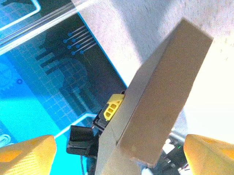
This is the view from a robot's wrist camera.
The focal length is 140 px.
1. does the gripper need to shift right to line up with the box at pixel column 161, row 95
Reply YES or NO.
YES
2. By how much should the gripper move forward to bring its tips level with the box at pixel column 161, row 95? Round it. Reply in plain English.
Roughly 5 cm.
